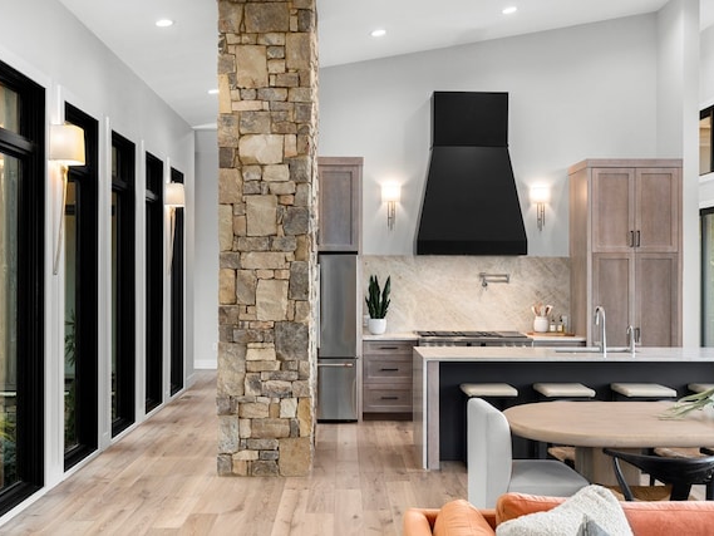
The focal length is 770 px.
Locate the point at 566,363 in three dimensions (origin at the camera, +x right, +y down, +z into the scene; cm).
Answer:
(151, 69, 552)

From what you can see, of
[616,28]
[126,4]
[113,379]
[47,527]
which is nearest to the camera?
[47,527]

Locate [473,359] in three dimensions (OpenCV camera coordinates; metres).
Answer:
(0.81, 0.63, 5.31)

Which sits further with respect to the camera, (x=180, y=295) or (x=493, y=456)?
(x=180, y=295)

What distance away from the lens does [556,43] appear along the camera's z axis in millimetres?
7971

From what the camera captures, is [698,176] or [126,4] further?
[698,176]

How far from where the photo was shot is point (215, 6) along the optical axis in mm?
5225

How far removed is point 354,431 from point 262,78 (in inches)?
127

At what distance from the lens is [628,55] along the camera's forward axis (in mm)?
7951

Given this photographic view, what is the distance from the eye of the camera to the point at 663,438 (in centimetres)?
342

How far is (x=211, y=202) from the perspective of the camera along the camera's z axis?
10318mm

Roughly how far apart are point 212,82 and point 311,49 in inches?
87.5

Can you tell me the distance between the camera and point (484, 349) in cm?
565

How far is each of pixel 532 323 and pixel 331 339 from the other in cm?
218

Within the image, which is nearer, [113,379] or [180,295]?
[113,379]

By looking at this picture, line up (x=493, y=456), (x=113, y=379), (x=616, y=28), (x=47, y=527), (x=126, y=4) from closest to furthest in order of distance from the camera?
(x=493, y=456) → (x=47, y=527) → (x=126, y=4) → (x=113, y=379) → (x=616, y=28)

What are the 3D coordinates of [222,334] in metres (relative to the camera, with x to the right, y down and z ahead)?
(-0.89, 0.44, 5.13)

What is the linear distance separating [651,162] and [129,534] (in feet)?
18.6

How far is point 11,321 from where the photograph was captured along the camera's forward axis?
173 inches

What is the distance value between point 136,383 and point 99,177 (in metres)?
2.00

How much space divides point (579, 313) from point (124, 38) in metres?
4.83

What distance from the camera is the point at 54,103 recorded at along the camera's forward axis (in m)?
4.81

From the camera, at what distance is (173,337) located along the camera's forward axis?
865 cm
